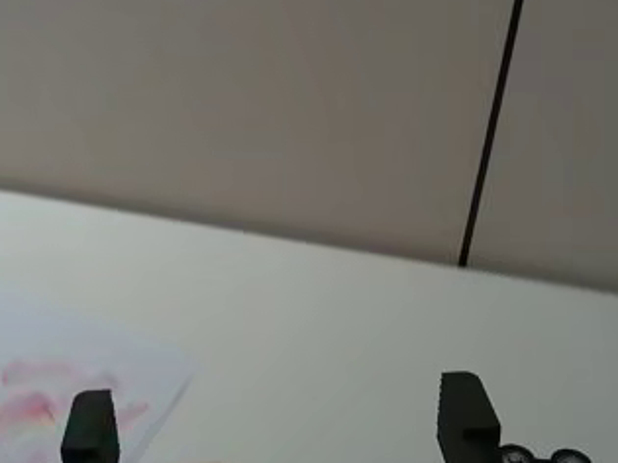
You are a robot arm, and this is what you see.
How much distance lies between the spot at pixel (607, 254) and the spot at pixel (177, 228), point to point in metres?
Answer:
0.235
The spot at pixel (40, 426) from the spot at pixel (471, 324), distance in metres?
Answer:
0.214
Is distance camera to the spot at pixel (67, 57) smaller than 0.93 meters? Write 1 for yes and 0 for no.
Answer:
1
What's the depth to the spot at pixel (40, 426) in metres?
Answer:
0.335
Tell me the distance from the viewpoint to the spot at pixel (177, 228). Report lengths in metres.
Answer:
0.451
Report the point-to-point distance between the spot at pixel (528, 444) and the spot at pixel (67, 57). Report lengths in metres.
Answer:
0.303
